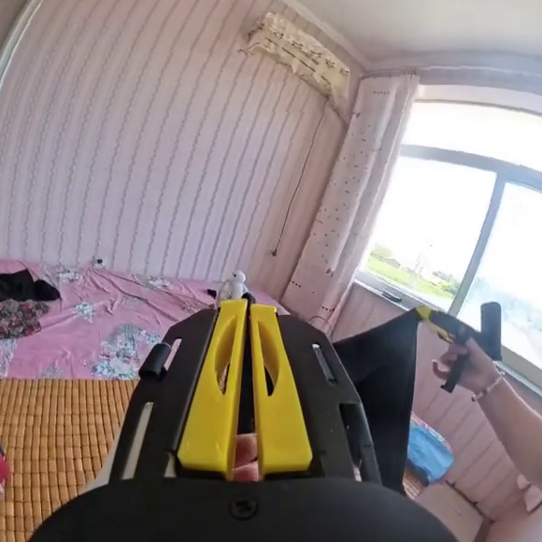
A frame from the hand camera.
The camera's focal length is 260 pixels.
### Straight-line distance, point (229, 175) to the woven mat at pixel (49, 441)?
2.45 m.

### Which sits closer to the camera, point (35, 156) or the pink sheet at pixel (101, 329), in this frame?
The pink sheet at pixel (101, 329).

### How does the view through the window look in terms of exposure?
It is very bright and mostly washed out.

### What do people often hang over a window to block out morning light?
Curtains or blinds

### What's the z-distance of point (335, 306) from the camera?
2.76 m.

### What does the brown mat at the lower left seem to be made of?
Bamboo or wood pieces

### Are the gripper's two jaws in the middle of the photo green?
No, the two jaws are yellow.

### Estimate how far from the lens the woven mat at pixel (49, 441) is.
0.54 m.

